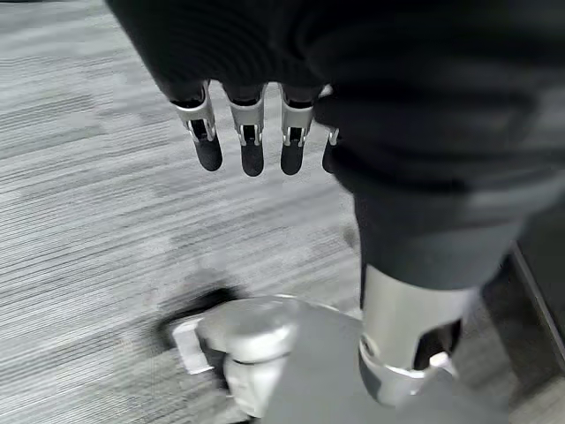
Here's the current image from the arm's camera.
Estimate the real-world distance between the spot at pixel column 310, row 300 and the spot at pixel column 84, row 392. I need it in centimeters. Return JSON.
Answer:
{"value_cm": 45.2}
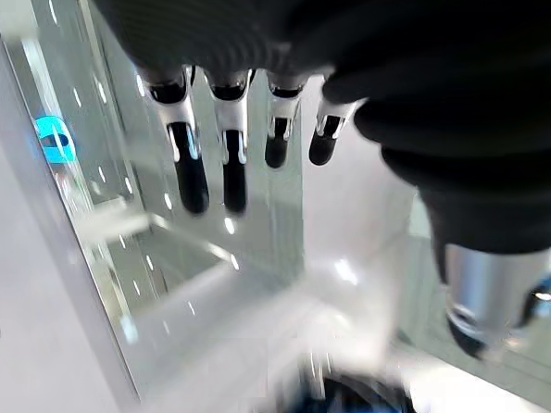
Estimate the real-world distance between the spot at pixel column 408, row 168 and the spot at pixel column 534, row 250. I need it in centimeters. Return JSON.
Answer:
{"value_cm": 6.1}
